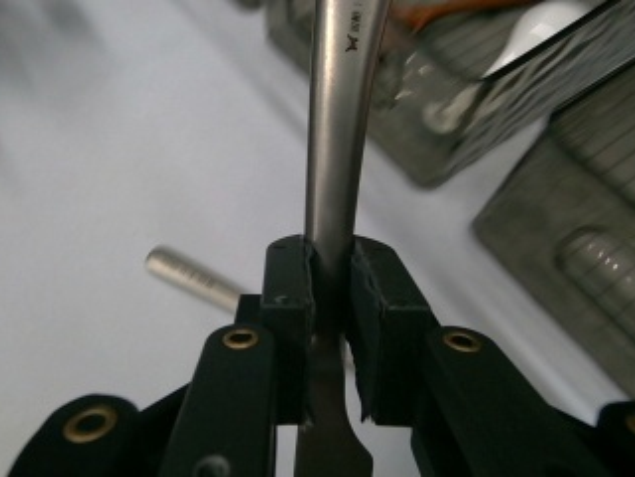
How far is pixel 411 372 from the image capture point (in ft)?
0.24

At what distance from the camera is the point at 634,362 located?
17.3 cm

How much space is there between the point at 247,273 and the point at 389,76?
0.11 meters

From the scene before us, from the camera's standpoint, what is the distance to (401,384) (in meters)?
0.07

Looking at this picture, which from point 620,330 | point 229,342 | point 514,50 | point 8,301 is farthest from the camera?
point 514,50

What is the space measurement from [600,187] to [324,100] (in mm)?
107

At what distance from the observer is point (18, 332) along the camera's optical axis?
19.0 cm

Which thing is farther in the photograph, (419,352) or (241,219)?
(241,219)

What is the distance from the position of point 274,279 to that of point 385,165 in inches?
6.54

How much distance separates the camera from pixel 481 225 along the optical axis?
20.5 centimetres

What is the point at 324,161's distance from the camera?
3.24 inches

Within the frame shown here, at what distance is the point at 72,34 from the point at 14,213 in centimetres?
13.9

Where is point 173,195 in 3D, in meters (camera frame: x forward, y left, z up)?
(0.224, 0.077, 0.023)

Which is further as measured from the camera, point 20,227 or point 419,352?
point 20,227

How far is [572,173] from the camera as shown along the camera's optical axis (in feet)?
0.48

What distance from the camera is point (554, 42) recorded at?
16.8cm

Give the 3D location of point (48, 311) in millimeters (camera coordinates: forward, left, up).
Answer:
(195, 128, -35)
